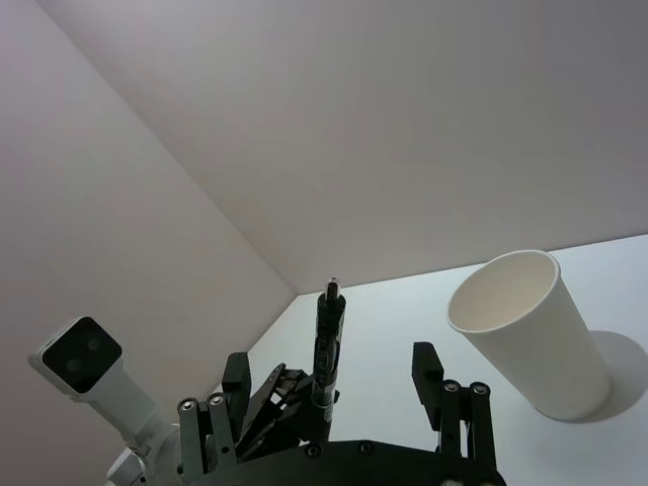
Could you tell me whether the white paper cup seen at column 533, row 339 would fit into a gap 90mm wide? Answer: Yes.
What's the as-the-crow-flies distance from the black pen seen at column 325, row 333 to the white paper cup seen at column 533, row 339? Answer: ~175mm.
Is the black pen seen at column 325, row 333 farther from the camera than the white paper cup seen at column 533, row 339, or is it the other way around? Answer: The white paper cup.
